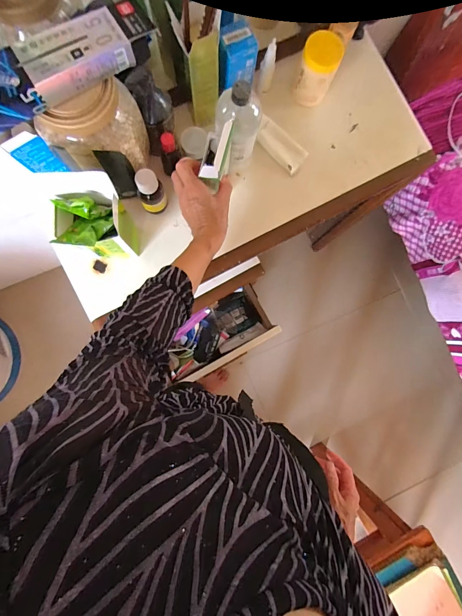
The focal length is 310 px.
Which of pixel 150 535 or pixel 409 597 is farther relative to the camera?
pixel 409 597

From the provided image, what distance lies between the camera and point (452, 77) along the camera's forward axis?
93.6 centimetres

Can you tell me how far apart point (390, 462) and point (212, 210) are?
4.589 ft

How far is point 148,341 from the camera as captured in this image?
37.6 centimetres

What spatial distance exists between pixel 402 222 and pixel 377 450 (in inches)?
38.05

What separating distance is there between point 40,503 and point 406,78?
43.84 inches

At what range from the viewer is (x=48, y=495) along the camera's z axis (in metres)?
0.134

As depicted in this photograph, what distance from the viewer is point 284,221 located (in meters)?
0.621

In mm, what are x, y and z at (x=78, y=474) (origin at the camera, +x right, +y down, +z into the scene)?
(-72, 78, 145)

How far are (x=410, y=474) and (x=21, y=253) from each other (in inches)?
75.72

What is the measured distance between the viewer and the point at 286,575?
7.19 inches

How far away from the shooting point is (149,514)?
0.159 m

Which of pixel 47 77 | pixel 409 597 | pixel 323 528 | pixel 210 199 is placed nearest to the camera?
pixel 323 528

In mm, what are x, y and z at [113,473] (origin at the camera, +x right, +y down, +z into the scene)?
(-59, 83, 155)

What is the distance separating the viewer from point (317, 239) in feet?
4.297

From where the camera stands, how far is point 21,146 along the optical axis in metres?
0.458

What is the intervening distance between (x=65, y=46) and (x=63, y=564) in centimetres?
46.8

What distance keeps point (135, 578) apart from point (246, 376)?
1.200m

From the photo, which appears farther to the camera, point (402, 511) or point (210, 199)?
point (402, 511)

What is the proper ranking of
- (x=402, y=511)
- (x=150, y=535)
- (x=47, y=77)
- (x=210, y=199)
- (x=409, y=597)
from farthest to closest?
1. (x=402, y=511)
2. (x=409, y=597)
3. (x=210, y=199)
4. (x=47, y=77)
5. (x=150, y=535)

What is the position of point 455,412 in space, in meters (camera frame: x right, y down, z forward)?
(0.968, 0.450, 1.327)

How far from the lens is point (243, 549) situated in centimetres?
17.8

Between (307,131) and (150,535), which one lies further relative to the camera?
(307,131)
